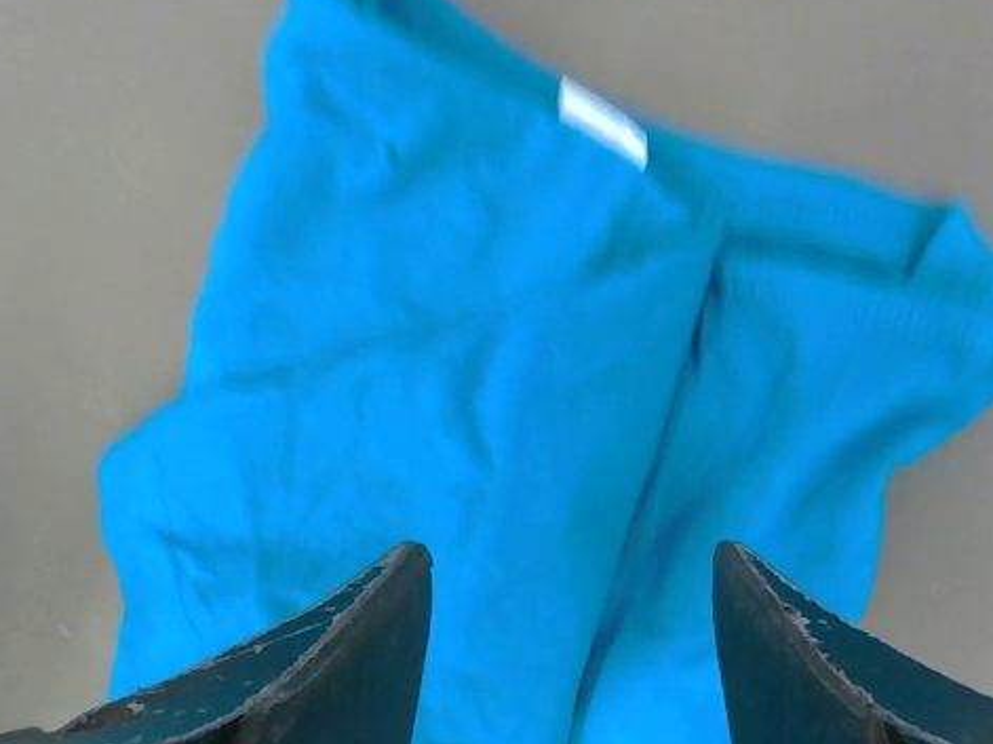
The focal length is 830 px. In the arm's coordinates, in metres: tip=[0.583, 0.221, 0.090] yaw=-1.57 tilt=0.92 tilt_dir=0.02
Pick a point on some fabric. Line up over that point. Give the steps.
Fabric: pixel (513, 348)
Going straight down, the gripper lands at: (575, 544)
Error right in the picture ≈ -0.015 m
Error up in the picture ≈ 0.044 m
Picture right, in the arm's axes = (cos(yaw), sin(yaw)) = (cos(-1.57), sin(-1.57)) = (0.001, -1.000)
Picture up, in the arm's axes = (-sin(yaw), cos(yaw)) = (1.000, 0.001)
Move = error right × picture right + error up × picture up = -0.015 × (0.001, -1.000) + 0.044 × (1.000, 0.001) = (0.044, 0.015) m
Goal = tip + move = (0.583, 0.221) + (0.044, 0.015) = (0.627, 0.236) m
Distance to move = √(0.044² + 0.015²) = 0.046 m
Lined up already (within 0.02 m)? 0.046 ≥ 0.02, so no
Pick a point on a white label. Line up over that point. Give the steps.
White label: pixel (582, 110)
Going straight down, the gripper lands at: (575, 544)
Error right in the picture ≈ 0.001 m
Error up in the picture ≈ 0.096 m
Picture right, in the arm's axes = (cos(yaw), sin(yaw)) = (cos(-1.57), sin(-1.57)) = (0.001, -1.000)
Picture up, in the arm's axes = (-sin(yaw), cos(yaw)) = (1.000, 0.001)
Move = error right × picture right + error up × picture up = 0.001 × (0.001, -1.000) + 0.096 × (1.000, 0.001) = (0.096, -0.001) m
Goal = tip + move = (0.583, 0.221) + (0.096, -0.001) = (0.679, 0.220) m
Distance to move = √(0.096² + (-0.001)²) = 0.096 m
Lined up already (within 0.02 m)? 0.096 ≥ 0.02, so no
